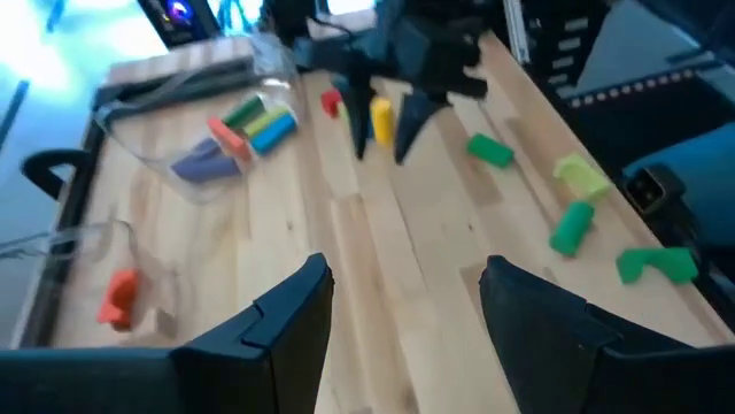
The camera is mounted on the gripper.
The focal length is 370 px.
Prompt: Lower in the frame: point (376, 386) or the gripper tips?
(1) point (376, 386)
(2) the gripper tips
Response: 1

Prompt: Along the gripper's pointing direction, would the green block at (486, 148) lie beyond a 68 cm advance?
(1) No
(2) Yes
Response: 1

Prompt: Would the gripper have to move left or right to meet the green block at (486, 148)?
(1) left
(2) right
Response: 2

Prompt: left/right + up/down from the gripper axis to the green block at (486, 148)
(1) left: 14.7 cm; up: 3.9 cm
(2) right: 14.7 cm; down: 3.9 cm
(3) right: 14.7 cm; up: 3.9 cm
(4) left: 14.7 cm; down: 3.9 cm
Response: 2

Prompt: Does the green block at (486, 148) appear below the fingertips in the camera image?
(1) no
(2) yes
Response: 1

